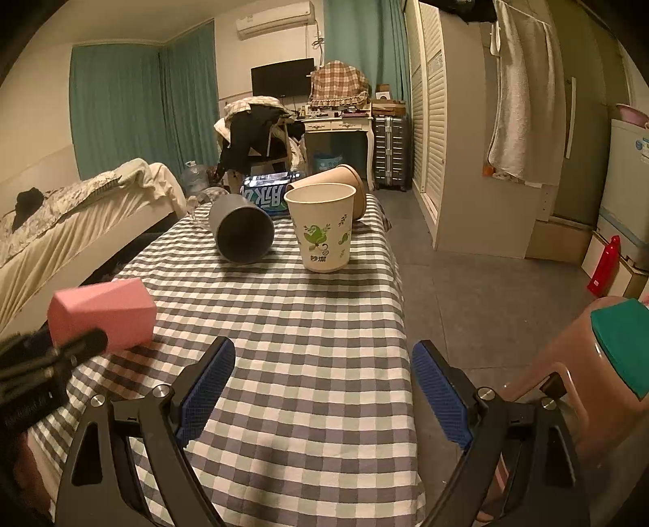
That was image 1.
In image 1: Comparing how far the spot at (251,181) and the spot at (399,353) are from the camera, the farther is the spot at (251,181).
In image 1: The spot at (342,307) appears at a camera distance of 0.221 m.
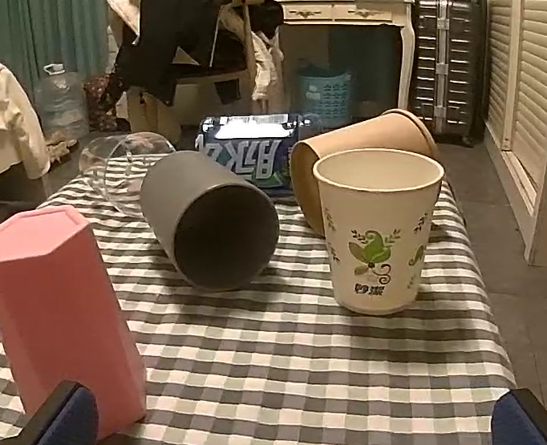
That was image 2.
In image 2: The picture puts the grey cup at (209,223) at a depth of 0.355 m.
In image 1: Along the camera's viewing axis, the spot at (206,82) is 2.294 m out.
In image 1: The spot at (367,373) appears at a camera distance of 0.163 m.
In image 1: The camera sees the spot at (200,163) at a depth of 2.951 m.
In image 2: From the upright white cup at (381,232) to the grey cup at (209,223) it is 0.145 m.
